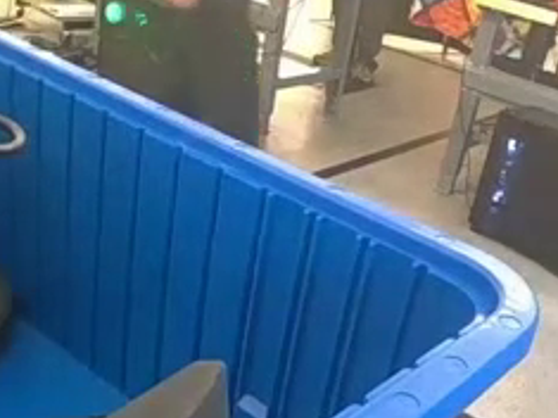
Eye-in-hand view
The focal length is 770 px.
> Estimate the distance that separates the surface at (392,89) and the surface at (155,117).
444.5 cm
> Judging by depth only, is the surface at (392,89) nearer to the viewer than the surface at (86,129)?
nope
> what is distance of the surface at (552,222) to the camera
280.7 cm
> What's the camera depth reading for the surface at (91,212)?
49.9 cm
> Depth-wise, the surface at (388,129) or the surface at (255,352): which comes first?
the surface at (255,352)
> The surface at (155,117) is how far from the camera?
44.7 cm
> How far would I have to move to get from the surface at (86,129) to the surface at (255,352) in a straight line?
17.5 cm
